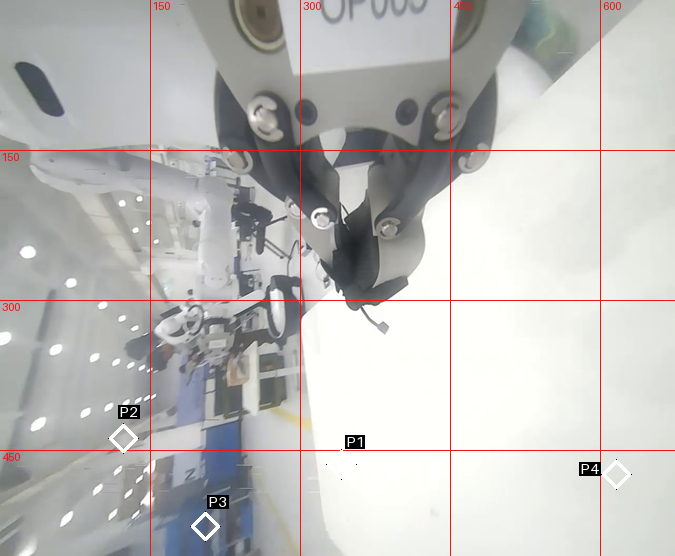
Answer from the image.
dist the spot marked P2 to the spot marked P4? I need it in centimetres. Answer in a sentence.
The distance from the spot marked P2 to the spot marked P4 is 753 centimetres.
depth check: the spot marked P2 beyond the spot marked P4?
Yes.
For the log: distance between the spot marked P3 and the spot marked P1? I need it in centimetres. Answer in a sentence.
The vector from the spot marked P3 to the spot marked P1 has a length of 628 centimetres.
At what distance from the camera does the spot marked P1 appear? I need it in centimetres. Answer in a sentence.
In this image, the depth of the spot marked P1 is roughly 56 centimetres.
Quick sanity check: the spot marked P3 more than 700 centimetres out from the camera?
No.
